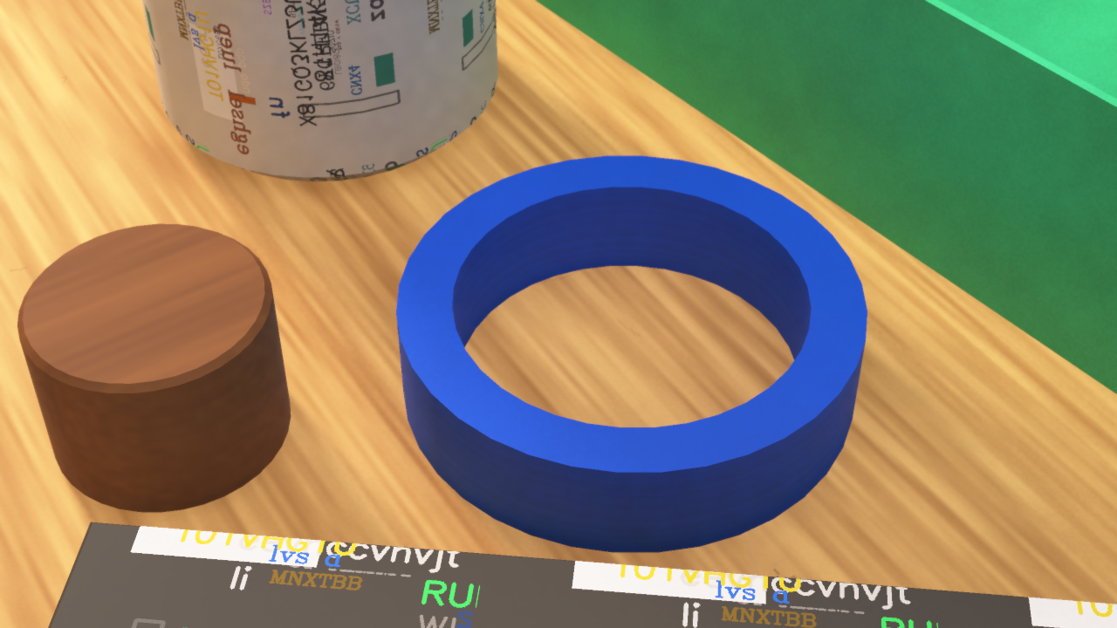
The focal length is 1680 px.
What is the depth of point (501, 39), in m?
0.47
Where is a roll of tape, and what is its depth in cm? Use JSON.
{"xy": [630, 467], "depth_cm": 32.1}
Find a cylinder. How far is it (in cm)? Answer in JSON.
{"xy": [157, 366], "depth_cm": 32.3}
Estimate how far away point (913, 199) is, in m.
0.39
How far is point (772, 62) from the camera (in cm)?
41.4
